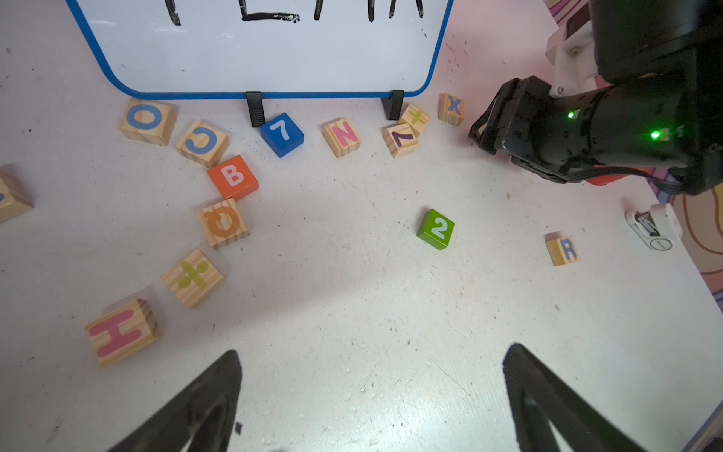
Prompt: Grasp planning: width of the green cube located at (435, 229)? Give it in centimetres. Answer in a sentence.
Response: To grasp the green cube located at (435, 229), the gripper must open about 3.3 centimetres.

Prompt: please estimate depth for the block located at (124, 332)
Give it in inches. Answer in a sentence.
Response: The camera sees the block located at (124, 332) at a depth of 6.5 inches.

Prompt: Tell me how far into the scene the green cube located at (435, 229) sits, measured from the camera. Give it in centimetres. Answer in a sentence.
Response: The distance from the camera to the green cube located at (435, 229) is 26.0 centimetres.

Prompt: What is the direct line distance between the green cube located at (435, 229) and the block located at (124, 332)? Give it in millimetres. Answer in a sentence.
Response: The distance separating the green cube located at (435, 229) and the block located at (124, 332) is roughly 257 millimetres.

